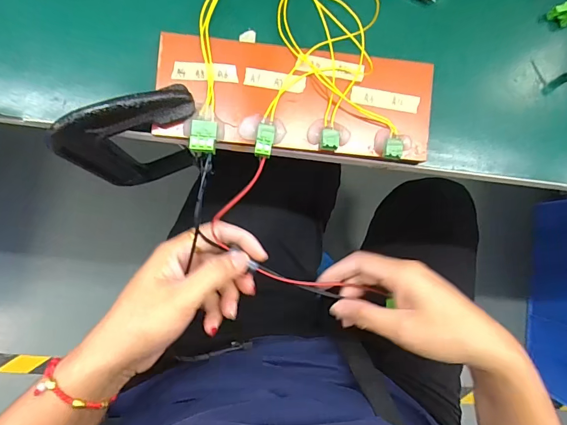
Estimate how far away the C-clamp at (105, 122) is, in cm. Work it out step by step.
Edges: (49, 144), (195, 111)
Actual span ≈ 12.0 cm
Span in pixels = sqrt((195 - 49)^2 + (144 - 111)^2) = 150 px
Focal length ≈ 380 px
Distance = focal length * actual span / span in pixels = 380 * 12.0 / 150 = 30.4 cm
